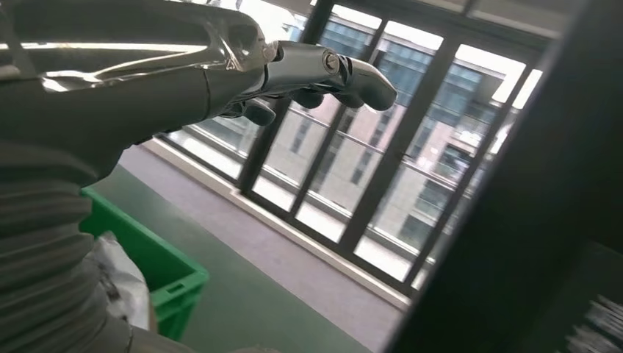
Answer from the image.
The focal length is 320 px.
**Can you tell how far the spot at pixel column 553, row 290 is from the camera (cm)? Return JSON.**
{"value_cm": 15.2}

